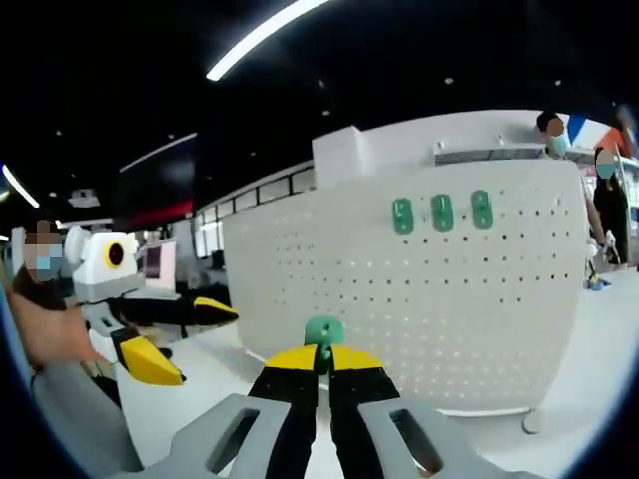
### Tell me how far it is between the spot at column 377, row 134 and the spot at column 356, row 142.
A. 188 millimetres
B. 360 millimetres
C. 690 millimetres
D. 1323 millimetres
B.

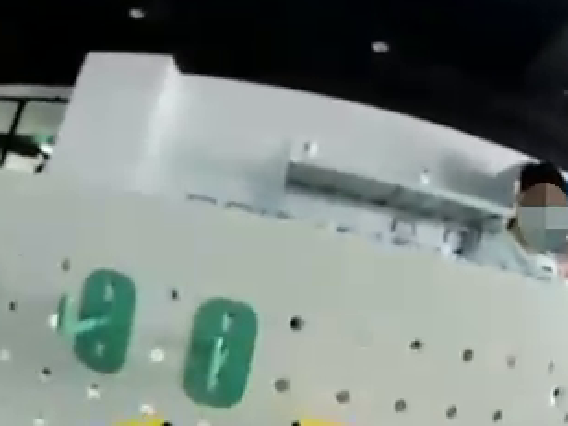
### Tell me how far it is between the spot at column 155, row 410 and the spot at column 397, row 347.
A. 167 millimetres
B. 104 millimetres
B.

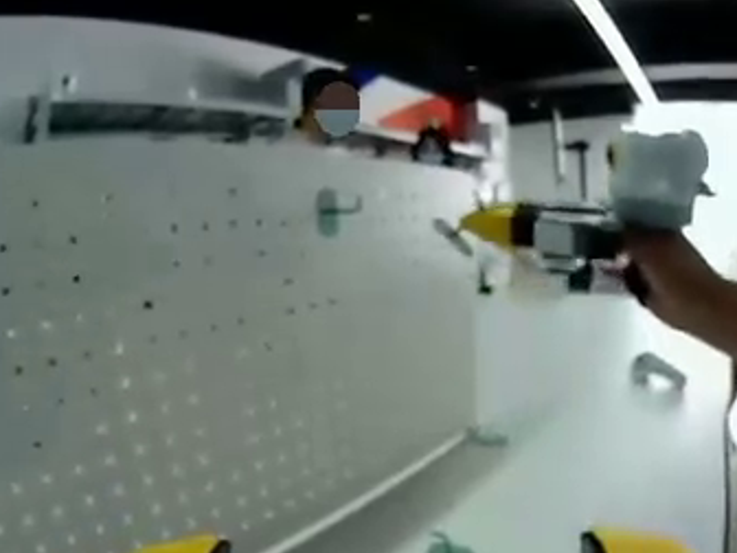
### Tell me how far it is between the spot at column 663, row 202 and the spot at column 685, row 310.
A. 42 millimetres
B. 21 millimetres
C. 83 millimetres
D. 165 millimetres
C.

